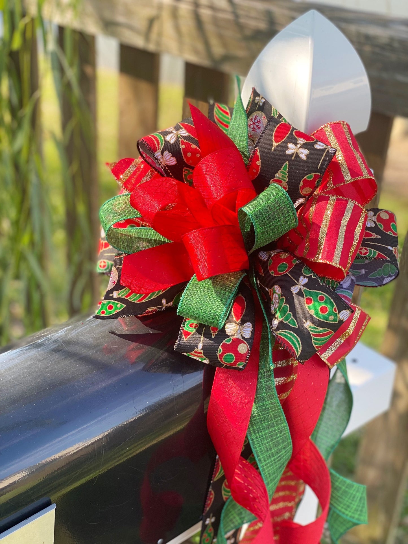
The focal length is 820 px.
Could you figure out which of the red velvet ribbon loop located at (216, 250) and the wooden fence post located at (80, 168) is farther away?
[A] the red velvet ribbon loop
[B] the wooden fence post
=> B
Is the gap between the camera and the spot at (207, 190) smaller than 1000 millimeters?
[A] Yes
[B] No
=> A
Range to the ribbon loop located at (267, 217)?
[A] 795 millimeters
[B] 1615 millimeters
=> A
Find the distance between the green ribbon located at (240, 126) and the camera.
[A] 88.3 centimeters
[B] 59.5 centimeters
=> A
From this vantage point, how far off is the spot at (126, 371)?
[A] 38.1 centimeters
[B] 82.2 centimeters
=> B
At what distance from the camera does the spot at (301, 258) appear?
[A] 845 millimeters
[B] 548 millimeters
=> A
